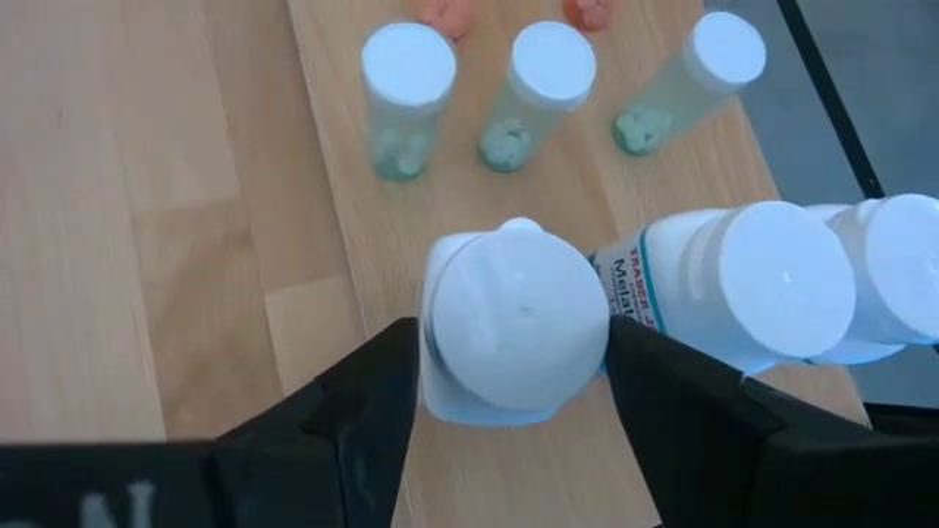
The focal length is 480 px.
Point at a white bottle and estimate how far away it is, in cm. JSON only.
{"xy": [514, 301], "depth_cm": 9.9}
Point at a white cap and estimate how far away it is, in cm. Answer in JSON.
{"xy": [552, 66], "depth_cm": 14.0}
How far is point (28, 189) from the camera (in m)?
0.20
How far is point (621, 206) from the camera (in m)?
0.20
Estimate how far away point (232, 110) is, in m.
0.23
